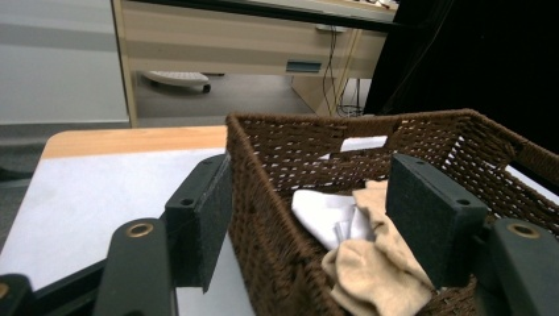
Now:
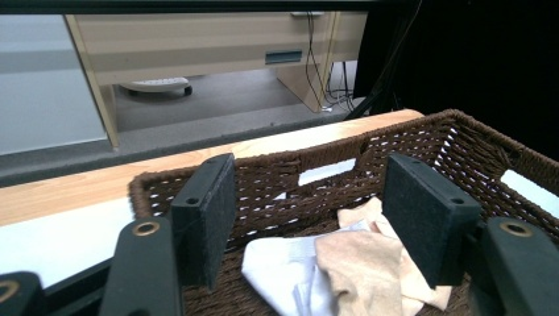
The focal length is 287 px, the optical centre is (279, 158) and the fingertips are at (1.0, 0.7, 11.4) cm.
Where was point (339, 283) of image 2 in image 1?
[377, 216]
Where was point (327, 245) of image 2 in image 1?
[364, 196]
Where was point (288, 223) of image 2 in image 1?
[323, 185]
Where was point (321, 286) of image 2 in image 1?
[359, 222]
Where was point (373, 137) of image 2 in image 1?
[404, 120]
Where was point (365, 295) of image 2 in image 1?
[394, 233]
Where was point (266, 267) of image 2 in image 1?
[312, 209]
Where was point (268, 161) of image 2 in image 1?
[324, 121]
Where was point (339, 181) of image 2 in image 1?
[371, 153]
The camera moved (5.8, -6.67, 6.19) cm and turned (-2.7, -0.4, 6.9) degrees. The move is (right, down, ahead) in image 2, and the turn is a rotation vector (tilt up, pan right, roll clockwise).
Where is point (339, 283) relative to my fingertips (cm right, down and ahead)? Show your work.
Match in image 1: (377, 216)
Lens distortion: small
Without the rotation = (377, 216) rotated by (2.7, 0.4, -6.9) degrees = (384, 190)
Parallax in y = 190 - 283 = -93 px
Pixels from centre = 190 - 158 = 32 px
Depth = (focal length * move down - pixels from centre * move ahead) / parallax = (287 * (-6.67) - 32 * 6.19) / (-93) = (-1914.29 - 198.08) / (-93) = -2112.37 / (-93) = 22.7 cm
Right of the camera = (x - centre x) * depth / focal length = (339 - 279) * 22.7 / 287 = 4.7 cm
Down from the camera = (y - centre y) * depth / focal length = (283 - 158) * 22.7 / 287 = 9.9 cm
From the fingertips = (right, down, depth) - fingertips = (4.7, 9.9, 22.7) - (1.0, 0.7, 11.4) = (3.7, 9.2, 11.3) cm
Between the fingers? no
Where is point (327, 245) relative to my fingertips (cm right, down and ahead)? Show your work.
Match in image 1: (364, 196)
Lens distortion: small
Without the rotation = (364, 196) rotated by (2.7, 0.4, -6.9) degrees = (369, 172)
Parallax in y = 172 - 245 = -73 px
Pixels from centre = 172 - 158 = 14 px
Depth = (focal length * move down - pixels from centre * move ahead) / parallax = (287 * (-6.67) - 14 * 6.19) / (-73) = (-1914.29 - 86.66) / (-73) = -2000.95 / (-73) = 27.4 cm
Right of the camera = (x - centre x) * depth / focal length = (327 - 279) * 27.4 / 287 = 4.6 cm
Down from the camera = (y - centre y) * depth / focal length = (245 - 158) * 27.4 / 287 = 8.3 cm
From the fingertips = (right, down, depth) - fingertips = (4.6, 8.3, 27.4) - (1.0, 0.7, 11.4) = (3.6, 7.6, 16.0) cm
Between the fingers? no
